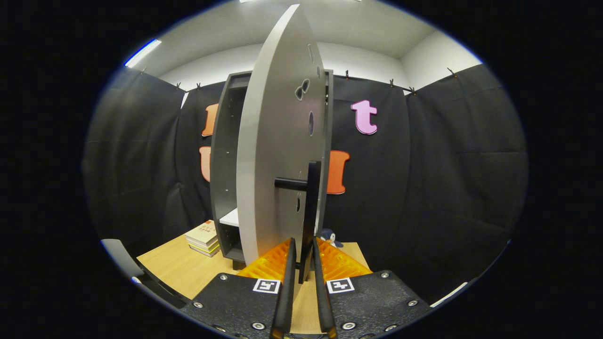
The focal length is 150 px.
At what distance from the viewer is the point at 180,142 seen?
88.5 cm

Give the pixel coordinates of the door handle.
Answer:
(311, 212)

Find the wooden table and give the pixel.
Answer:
[183,270]

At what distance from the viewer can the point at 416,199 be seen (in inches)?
32.65

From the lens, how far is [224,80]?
35.41 inches

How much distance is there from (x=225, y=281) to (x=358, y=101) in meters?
1.08

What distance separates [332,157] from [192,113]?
1.15 m

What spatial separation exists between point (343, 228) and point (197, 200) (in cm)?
103.0

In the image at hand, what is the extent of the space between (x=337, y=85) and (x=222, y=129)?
0.83m

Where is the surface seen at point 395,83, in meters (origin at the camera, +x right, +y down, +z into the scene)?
(0.733, -0.858, 0.870)

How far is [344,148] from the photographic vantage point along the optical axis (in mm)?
877

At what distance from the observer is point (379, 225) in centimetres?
87.9

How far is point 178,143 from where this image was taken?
88.5 centimetres

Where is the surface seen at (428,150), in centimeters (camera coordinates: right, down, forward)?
(81.3, -19.2, 77.2)

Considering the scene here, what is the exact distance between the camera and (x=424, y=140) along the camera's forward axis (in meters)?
0.79

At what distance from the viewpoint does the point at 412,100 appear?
2.673ft
